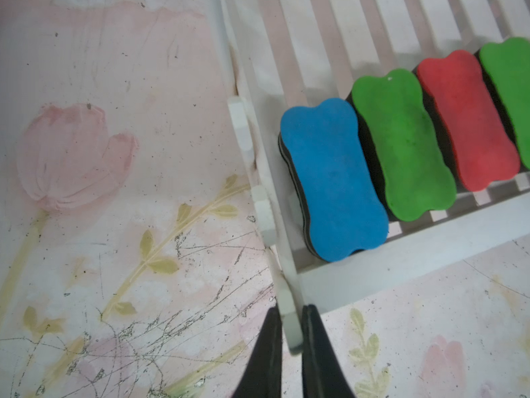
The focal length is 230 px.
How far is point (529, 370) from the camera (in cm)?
25.9
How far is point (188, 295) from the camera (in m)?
0.23
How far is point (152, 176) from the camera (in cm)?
24.0
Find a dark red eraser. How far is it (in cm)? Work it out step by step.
Position in the image: (451, 78)
Opposite edges: (445, 58), (494, 180)
Size in pixels = sqrt((494 - 445)**2 + (180 - 58)**2) = 131 px
Physical size ~ 6.5 cm
Distance from the camera = focal length * physical size / size in pixels = 230 * 6.5 / 131 = 11.4 cm
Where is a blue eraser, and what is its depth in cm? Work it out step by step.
Position in the image: (344, 211)
Opposite edges: (313, 107), (353, 252)
Size in pixels = sqrt((353 - 313)**2 + (252 - 107)**2) = 150 px
Physical size ~ 6.5 cm
Distance from the camera = focal length * physical size / size in pixels = 230 * 6.5 / 150 = 10.0 cm
